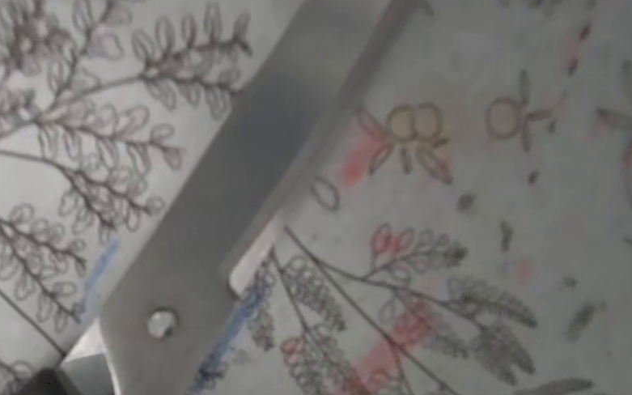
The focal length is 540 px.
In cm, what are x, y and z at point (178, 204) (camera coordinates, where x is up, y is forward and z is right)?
(-0.1, 8.4, -2.1)

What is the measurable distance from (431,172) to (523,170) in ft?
0.05

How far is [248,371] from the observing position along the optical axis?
91 mm

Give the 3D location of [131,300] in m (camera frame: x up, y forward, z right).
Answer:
(-0.014, 0.080, -0.028)

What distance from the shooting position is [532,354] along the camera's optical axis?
0.11 meters

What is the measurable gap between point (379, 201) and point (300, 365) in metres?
0.03

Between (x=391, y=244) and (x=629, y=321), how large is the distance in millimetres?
47

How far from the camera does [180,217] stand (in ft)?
0.28

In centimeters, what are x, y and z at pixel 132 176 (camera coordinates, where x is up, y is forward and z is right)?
(0.4, 8.3, -2.8)

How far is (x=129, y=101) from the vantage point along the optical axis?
0.08 m

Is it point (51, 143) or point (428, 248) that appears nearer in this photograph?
point (51, 143)

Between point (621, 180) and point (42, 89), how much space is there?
0.315ft

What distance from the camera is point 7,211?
0.249ft

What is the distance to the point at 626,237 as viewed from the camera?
115 millimetres

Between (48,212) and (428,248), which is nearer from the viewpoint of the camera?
(48,212)

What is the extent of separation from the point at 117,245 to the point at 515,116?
0.07m

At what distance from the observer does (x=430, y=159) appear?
0.10 meters

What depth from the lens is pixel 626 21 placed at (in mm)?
111

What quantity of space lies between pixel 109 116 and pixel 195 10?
0.063ft

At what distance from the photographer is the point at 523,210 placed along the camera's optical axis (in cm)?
10.7

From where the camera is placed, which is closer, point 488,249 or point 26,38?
point 26,38
